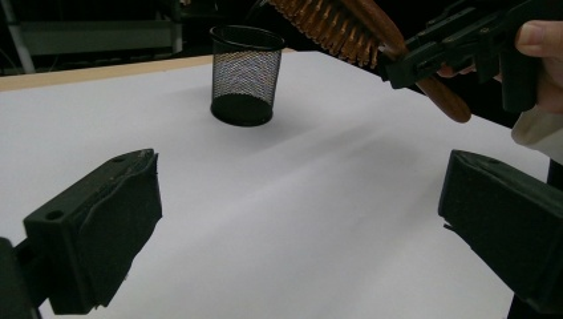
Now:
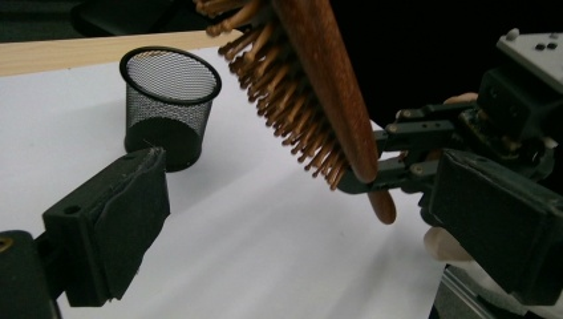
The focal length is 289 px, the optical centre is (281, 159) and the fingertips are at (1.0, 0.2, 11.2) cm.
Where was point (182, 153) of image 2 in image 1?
[258, 112]
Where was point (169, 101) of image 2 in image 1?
[249, 47]
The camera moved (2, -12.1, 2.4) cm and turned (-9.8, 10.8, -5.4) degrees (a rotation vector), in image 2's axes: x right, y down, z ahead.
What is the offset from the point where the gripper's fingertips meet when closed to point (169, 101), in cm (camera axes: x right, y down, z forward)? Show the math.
Match in image 1: (249, 47)
Lens distortion: small
Corrected for the turn = (249, 47) rotated by (9.8, -10.8, 5.4) degrees = (201, -26)
Disparity in y = -26 - 101 = -127 px
Pixels from centre = -26 - 159 = -185 px
Depth = (focal length * move down - pixels from centre * move ahead) / disparity = (289 * (-12.1) - (-185) * 2.4) / (-127) = (-3496.9 - (-444)) / (-127) = -3052.9 / (-127) = 24.0 cm
Right of the camera = (x - centre x) * depth / focal length = (169 - 281) * 24.0 / 289 = -9.3 cm
Down from the camera = (y - centre y) * depth / focal length = (101 - 159) * 24.0 / 289 = -4.8 cm
Offset = (right, down, depth) - fingertips = (-9.3, -4.8, 24.0) - (1.0, 0.2, 11.2) = (-10.3, -5.0, 12.8) cm
Between the fingers? no
